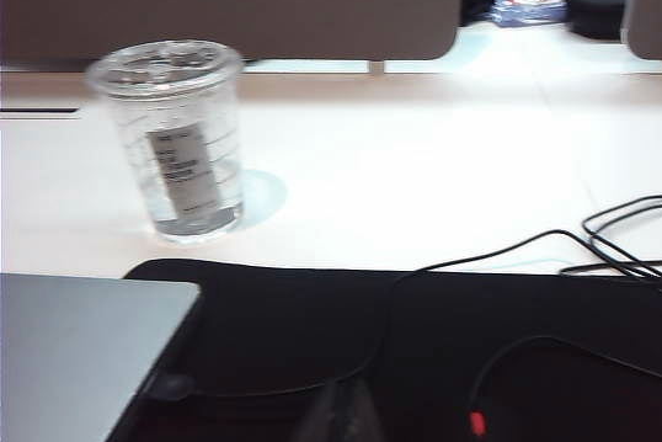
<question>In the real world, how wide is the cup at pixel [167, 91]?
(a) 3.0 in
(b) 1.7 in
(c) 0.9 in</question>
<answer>a</answer>
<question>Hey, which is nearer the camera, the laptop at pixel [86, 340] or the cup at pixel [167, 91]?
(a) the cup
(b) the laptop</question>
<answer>b</answer>
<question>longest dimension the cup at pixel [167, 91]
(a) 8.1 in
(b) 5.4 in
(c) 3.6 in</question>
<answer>b</answer>
